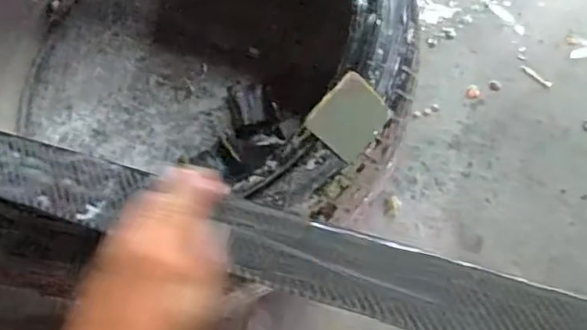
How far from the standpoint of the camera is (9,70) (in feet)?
2.90

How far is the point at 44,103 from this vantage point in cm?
88.0

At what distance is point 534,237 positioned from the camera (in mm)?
761

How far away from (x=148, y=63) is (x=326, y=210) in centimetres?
44.9

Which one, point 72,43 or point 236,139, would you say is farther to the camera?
point 72,43

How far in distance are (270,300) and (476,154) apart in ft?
1.06

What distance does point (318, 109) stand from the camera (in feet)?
1.88

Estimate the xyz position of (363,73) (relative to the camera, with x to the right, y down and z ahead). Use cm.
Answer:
(7.0, -9.2, 58.9)

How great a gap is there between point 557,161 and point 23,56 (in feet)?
2.53

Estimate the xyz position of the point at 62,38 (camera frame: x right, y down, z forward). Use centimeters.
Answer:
(-34.9, -19.3, 90.8)

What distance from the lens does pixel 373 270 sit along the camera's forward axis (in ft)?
1.61

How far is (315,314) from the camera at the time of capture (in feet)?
2.39

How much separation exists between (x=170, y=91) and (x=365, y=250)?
48.2 centimetres

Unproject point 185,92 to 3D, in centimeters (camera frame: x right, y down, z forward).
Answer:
(-15.6, -10.6, 86.9)

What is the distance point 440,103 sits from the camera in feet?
2.70

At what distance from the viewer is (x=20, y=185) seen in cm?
53.6

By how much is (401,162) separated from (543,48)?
10.85 inches

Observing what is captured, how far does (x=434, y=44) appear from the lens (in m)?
0.86

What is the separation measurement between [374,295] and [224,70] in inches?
19.21
